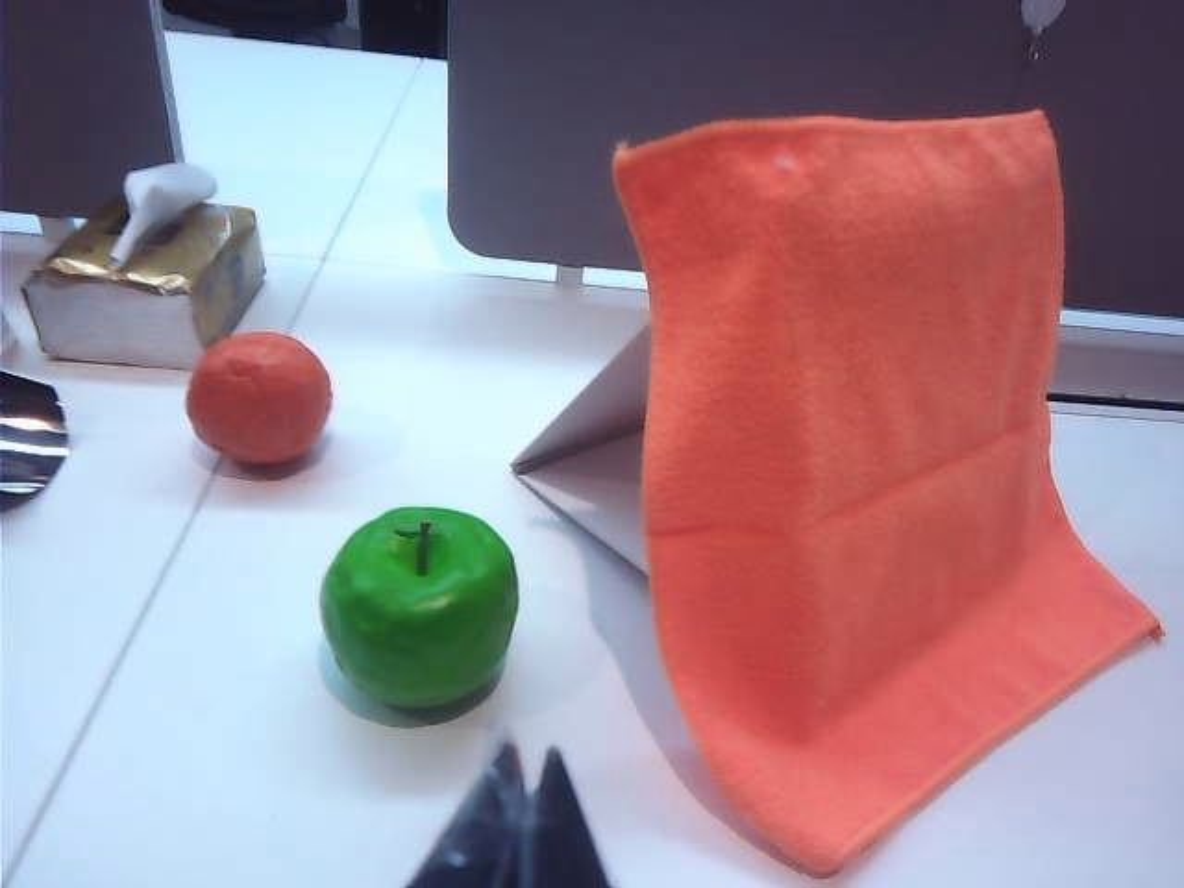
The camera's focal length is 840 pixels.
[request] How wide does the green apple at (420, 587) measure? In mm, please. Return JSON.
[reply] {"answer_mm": 77}
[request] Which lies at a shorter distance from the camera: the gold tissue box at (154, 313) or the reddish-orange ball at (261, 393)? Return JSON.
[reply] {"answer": "reddish-orange ball"}
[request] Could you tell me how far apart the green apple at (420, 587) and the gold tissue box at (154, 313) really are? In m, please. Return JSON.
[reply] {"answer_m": 0.310}
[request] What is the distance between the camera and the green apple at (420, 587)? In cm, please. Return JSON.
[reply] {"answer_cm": 32.5}
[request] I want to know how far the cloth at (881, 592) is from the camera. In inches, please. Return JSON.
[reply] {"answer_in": 14.5}
